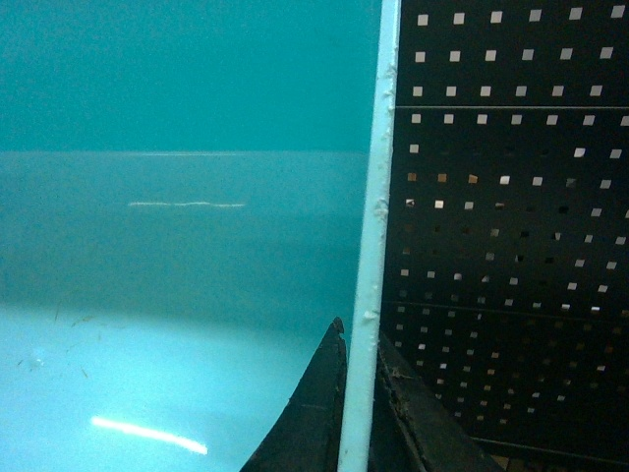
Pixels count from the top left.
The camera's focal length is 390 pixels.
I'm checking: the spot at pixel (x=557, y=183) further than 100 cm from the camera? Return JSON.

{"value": false}

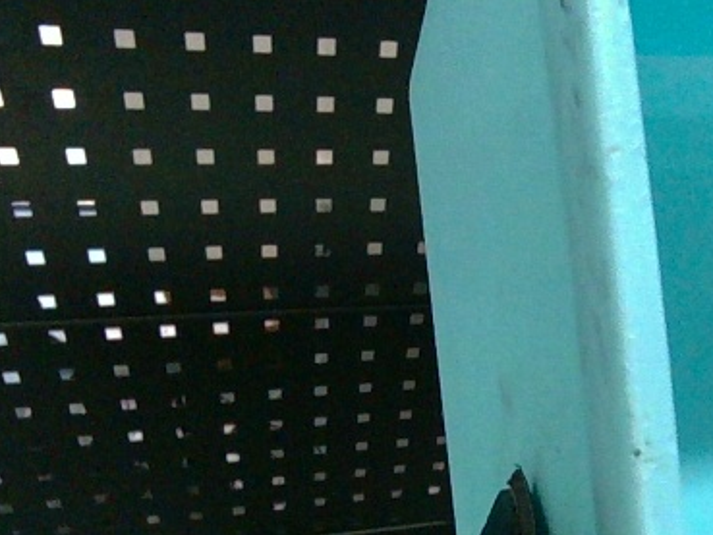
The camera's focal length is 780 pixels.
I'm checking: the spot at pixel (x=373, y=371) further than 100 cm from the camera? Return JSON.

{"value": false}

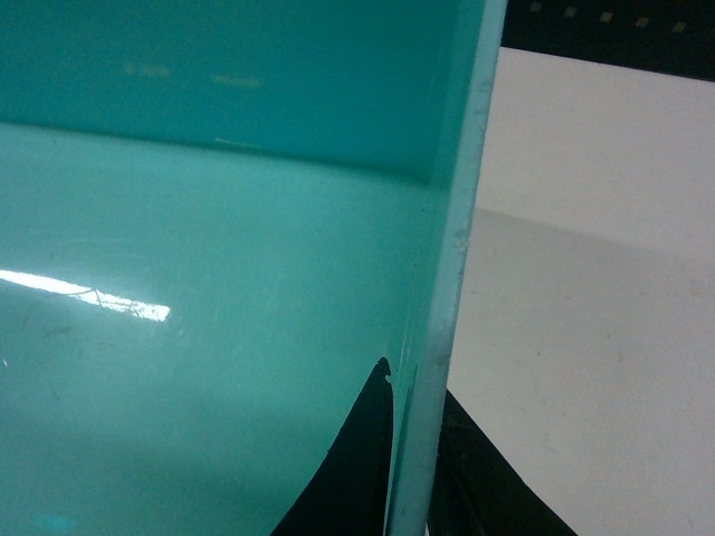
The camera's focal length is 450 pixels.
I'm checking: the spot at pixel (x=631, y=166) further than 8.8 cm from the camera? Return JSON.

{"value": true}

